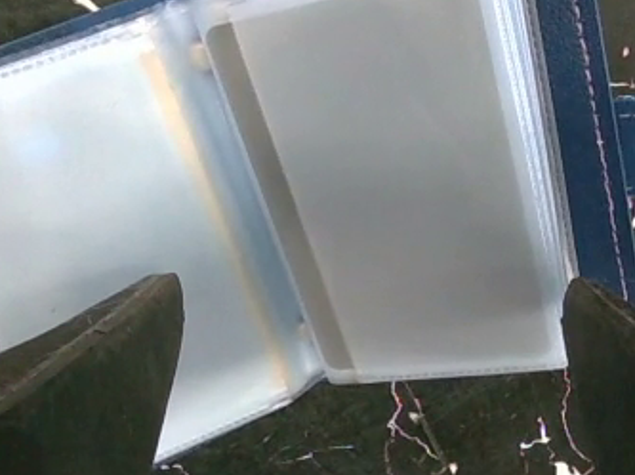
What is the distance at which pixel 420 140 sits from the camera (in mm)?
142

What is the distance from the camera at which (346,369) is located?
0.18 metres

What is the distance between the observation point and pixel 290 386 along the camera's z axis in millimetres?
182

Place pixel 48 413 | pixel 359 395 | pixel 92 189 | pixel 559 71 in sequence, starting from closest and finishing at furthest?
pixel 48 413 → pixel 559 71 → pixel 92 189 → pixel 359 395

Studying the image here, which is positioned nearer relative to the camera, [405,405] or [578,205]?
[578,205]

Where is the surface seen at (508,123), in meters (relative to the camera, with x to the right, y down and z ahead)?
(0.035, -0.021, 0.135)

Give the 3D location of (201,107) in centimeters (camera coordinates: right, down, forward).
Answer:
(-2.3, -2.6, 15.2)

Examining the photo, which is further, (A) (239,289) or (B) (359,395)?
(B) (359,395)

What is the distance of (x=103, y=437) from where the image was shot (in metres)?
0.11

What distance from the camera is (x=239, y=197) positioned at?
0.528 ft

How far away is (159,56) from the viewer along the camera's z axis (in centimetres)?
14.6

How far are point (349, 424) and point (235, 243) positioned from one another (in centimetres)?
7.1

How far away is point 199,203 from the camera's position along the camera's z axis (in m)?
0.16

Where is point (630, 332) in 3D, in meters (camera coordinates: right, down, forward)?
(0.047, 0.014, 0.109)

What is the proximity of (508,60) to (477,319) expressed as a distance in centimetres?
5.7

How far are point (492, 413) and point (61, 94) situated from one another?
149mm

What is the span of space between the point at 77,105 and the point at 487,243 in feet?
0.28

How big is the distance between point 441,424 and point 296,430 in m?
0.04

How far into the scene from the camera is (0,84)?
0.463 feet

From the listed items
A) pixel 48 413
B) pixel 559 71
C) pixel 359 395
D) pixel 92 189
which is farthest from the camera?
pixel 359 395

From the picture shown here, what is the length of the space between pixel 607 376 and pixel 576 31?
0.06m

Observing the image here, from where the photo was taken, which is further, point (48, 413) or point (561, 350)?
point (561, 350)

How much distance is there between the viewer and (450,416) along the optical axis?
217mm
